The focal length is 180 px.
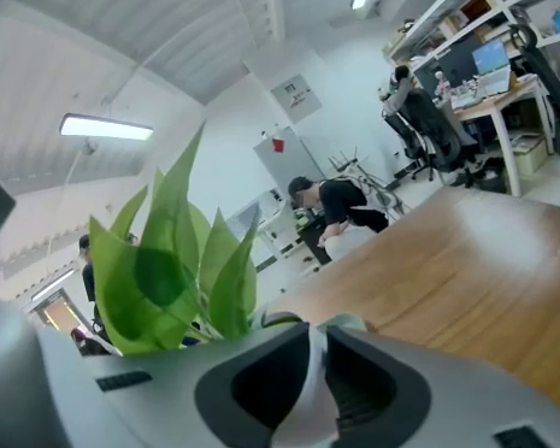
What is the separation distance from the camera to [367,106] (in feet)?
7.435

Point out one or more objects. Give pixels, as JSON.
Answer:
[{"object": "leaves", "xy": [172, 266]}, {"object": "white pot wall", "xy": [299, 406]}]

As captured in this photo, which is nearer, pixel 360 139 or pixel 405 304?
pixel 405 304

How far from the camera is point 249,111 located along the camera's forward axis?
256.6 cm

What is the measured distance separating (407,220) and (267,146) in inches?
80.41

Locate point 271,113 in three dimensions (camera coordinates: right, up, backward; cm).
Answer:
(-17.1, 163.1, -252.4)

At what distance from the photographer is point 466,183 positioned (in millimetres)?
1098

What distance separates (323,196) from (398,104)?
3.016 feet

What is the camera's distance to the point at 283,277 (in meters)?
2.388

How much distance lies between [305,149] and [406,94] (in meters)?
1.308

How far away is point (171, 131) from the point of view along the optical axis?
2802mm

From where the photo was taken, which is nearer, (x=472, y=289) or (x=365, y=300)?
(x=472, y=289)

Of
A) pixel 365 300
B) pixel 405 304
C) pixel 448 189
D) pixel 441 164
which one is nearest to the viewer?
pixel 405 304

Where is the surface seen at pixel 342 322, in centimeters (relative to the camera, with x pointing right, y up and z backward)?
(8.9, -14.7, -23.8)

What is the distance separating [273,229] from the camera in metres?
2.933

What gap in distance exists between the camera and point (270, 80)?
90.50 inches

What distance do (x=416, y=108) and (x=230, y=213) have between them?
2763 millimetres

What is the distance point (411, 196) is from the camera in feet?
6.271
